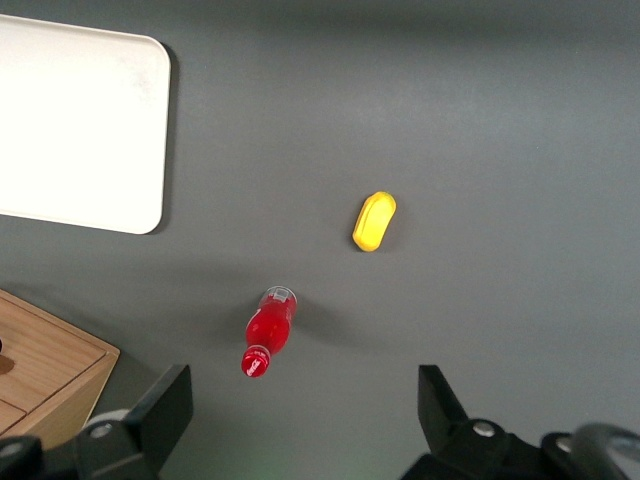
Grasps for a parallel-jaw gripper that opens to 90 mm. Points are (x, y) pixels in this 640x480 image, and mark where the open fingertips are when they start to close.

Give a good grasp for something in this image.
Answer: [[238, 344], [280, 359]]

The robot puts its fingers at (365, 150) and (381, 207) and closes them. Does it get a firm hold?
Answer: No

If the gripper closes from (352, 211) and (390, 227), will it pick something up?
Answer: Yes

